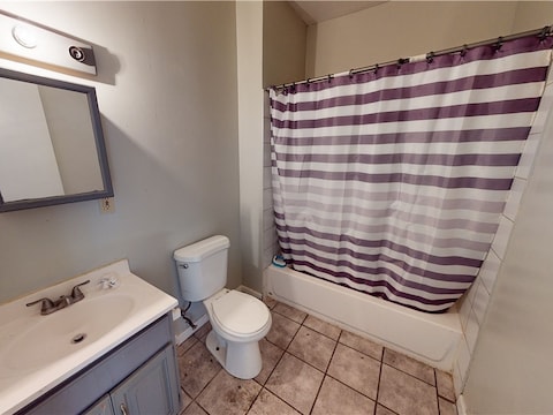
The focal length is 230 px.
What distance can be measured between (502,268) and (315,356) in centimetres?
114

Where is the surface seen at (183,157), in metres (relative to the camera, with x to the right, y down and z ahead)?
(-0.59, -0.31, 1.36)

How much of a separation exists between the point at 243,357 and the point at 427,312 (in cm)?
121

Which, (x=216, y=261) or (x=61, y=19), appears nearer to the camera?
(x=61, y=19)

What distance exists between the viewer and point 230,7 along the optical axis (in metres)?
1.52

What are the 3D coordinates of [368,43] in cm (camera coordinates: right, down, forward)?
(73, -135, 194)

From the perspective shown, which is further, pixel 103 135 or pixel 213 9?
pixel 213 9

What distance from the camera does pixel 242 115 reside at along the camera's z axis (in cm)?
172

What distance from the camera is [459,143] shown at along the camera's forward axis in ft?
4.07

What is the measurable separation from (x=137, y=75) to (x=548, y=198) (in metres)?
1.77

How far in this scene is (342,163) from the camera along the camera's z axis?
1.58m

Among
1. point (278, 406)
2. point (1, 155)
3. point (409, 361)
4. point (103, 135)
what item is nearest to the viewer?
point (1, 155)

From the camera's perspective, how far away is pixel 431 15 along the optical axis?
1733 mm

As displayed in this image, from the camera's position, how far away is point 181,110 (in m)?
1.30

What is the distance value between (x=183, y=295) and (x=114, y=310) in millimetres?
544

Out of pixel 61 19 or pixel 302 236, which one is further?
pixel 302 236

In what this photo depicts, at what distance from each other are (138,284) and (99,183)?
51 centimetres

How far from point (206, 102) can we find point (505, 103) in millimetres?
1554

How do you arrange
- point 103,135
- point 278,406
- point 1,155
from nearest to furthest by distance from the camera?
point 1,155 < point 103,135 < point 278,406

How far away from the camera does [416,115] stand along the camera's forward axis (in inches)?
52.2

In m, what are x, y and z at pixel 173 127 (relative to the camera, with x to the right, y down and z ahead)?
(-0.61, -0.47, 1.27)

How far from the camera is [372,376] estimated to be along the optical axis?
1.45 m

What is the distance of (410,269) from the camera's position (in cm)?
151
